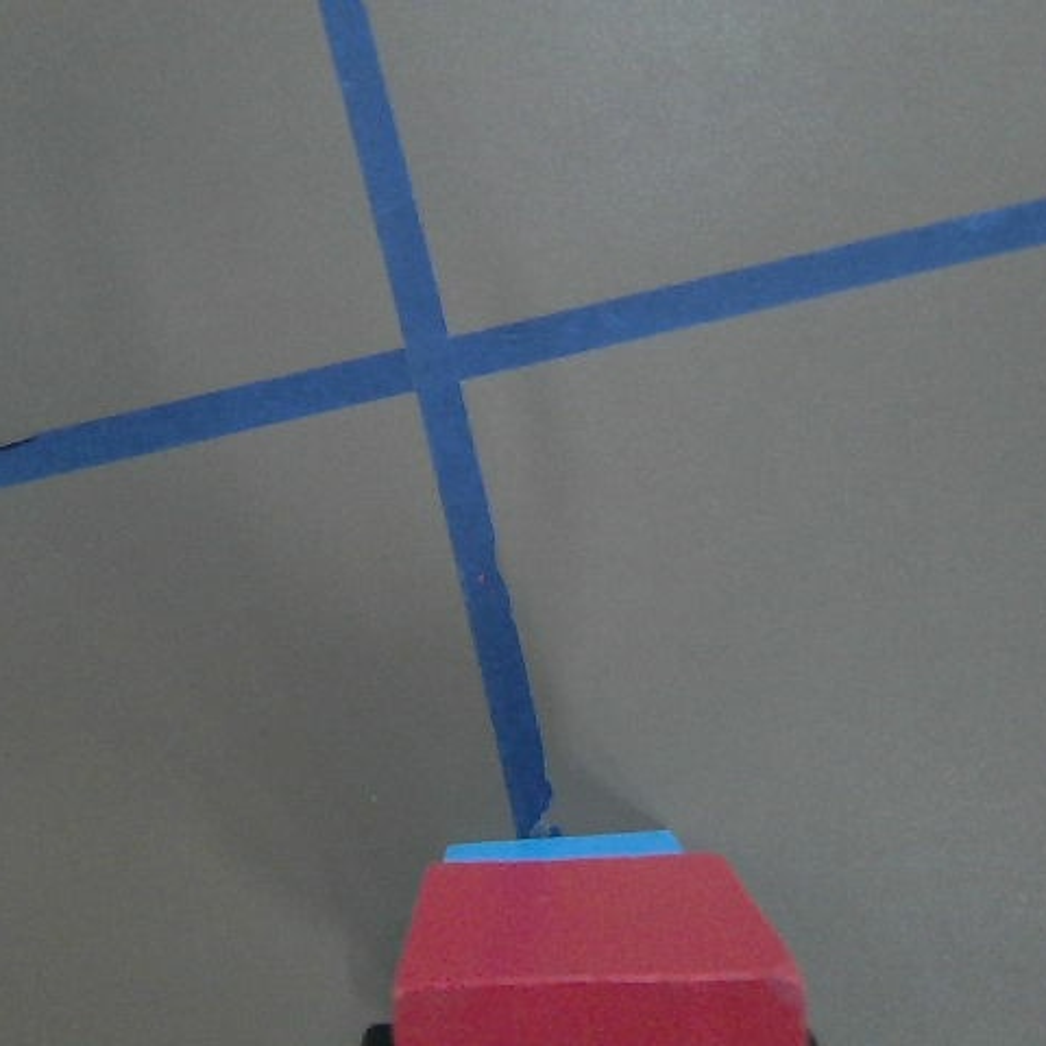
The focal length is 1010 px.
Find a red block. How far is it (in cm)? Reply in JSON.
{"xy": [611, 949], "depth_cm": 13.8}
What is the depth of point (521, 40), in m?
0.224
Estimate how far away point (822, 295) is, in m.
0.223
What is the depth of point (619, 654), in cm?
22.2
